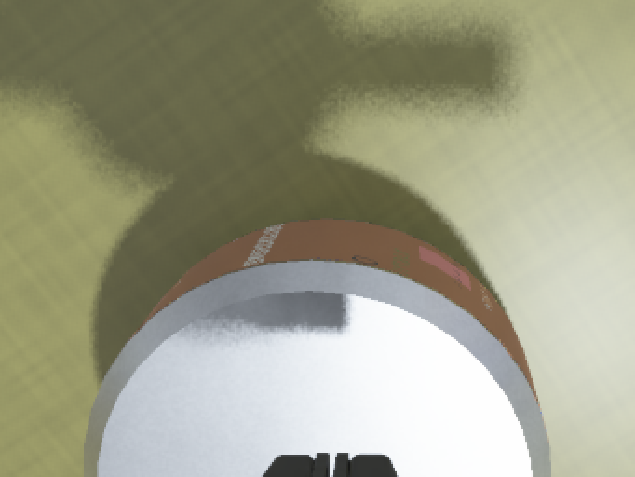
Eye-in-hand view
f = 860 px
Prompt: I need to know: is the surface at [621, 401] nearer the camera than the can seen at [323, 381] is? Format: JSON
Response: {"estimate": false}

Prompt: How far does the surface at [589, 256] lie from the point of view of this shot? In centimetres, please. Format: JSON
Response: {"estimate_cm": 17}

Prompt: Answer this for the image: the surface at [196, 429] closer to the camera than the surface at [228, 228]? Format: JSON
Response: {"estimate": true}

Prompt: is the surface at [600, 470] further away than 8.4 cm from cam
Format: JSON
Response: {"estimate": true}

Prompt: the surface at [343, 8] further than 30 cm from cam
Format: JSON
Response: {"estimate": false}

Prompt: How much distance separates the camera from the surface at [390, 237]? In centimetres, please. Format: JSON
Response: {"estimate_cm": 16}

